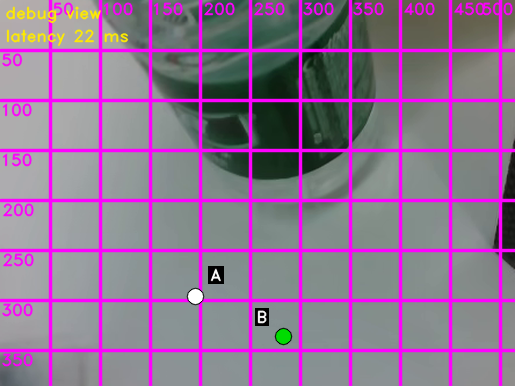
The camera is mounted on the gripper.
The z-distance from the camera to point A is 226 millimetres.
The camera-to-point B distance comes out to 214 millimetres.
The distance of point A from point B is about 32 millimetres.
